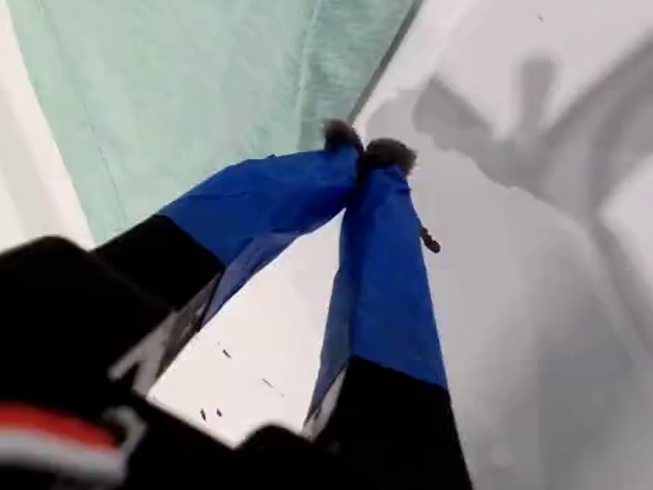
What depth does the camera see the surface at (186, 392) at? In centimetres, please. 31.5 cm.
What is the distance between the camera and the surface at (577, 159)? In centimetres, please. 16.7 cm.
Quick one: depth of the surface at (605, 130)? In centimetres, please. 16.0 cm.
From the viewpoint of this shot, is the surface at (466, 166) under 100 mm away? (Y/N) N.
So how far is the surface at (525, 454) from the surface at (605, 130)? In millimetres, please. 94 mm.
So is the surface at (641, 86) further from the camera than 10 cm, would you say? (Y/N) Y.
